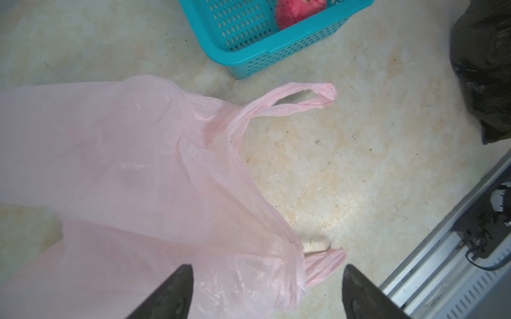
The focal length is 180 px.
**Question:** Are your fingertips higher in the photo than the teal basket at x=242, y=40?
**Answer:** nope

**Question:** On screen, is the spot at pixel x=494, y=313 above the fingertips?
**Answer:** nope

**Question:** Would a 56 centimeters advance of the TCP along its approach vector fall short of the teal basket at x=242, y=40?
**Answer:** nope

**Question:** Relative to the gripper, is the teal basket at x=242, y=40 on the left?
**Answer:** yep

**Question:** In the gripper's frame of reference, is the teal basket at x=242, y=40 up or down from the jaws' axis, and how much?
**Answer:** up 12.8 centimeters

